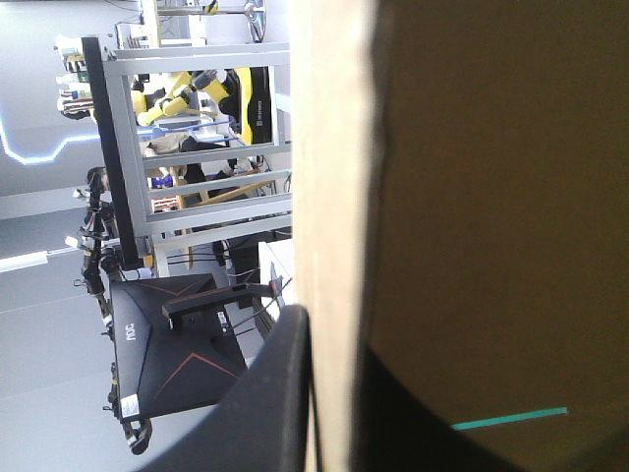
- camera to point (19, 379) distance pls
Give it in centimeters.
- I'd say 312.5 cm.
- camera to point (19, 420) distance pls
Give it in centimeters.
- I'd say 287.6 cm.
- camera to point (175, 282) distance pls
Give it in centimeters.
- I'd say 237.9 cm.
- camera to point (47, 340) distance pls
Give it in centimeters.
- I'd say 342.1 cm.
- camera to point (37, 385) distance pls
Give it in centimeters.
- I'd say 309.5 cm.
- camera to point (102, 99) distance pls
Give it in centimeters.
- I'd say 161.3 cm.
